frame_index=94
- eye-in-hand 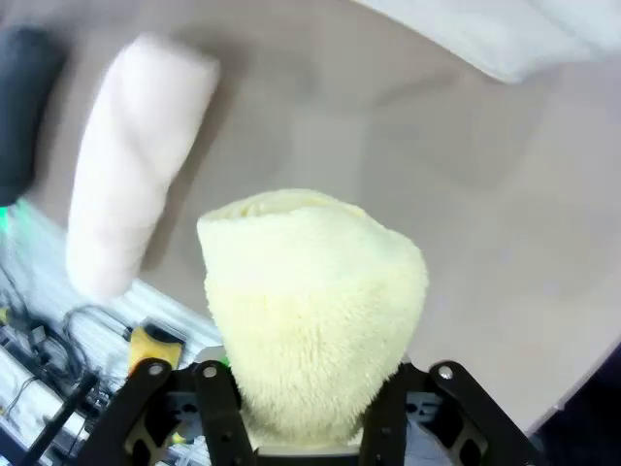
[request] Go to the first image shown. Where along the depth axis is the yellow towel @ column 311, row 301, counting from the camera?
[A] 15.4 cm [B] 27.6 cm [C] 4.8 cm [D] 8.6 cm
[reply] D
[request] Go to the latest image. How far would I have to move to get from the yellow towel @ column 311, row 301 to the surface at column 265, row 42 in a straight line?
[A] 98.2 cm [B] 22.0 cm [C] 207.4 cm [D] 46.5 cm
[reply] B
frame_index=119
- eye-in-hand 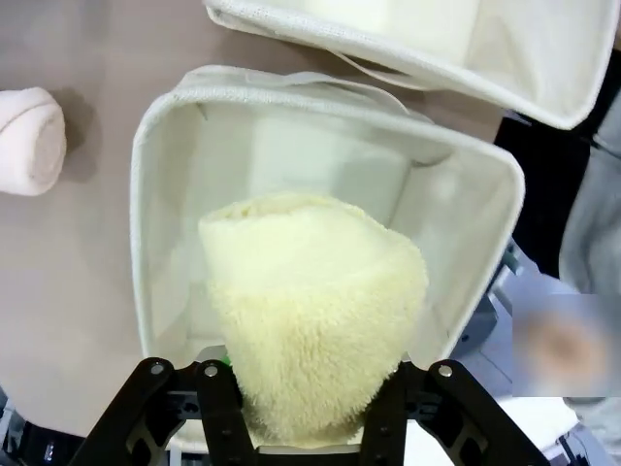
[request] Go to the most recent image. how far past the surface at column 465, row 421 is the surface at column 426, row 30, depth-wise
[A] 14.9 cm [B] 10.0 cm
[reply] A
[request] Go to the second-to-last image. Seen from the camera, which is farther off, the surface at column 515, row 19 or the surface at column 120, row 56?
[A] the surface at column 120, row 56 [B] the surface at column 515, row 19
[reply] A
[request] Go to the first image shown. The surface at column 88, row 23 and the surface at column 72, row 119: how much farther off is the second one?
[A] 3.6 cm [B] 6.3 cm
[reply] A
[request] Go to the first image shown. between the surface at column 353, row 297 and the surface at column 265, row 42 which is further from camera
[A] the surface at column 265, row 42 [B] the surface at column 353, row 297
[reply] A
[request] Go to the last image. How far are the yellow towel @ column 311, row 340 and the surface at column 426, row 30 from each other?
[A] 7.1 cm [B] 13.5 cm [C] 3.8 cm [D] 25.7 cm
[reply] D
